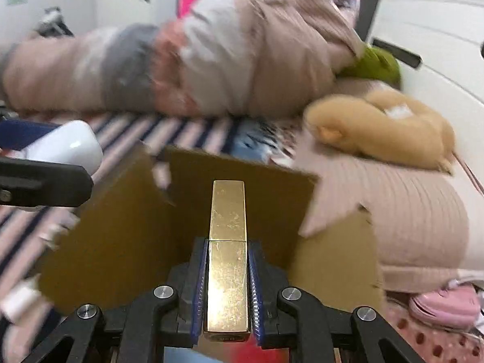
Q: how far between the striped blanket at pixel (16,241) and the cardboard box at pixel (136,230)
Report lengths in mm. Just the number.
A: 281
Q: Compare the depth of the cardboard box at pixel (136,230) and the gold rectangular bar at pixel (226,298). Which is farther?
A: cardboard box
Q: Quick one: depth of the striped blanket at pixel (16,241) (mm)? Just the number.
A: 296
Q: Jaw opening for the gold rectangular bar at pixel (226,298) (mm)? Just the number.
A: 17
